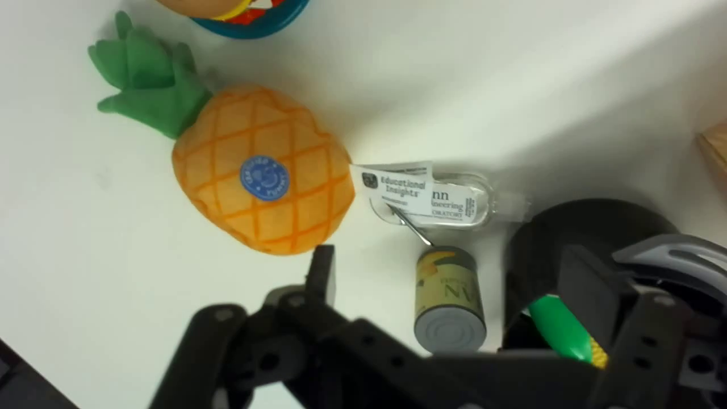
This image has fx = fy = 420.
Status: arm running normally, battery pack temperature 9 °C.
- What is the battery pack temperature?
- The battery pack temperature is 9 °C.
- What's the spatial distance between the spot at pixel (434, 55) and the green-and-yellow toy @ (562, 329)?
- 0.181 metres
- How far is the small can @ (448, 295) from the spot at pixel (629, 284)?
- 0.134 metres
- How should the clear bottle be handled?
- Grip it gently around its body.
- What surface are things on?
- The things are on a plain white surface.
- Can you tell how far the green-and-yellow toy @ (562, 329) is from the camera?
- 0.255 metres
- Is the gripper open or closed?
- It is open.
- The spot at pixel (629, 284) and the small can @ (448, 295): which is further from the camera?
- the small can @ (448, 295)
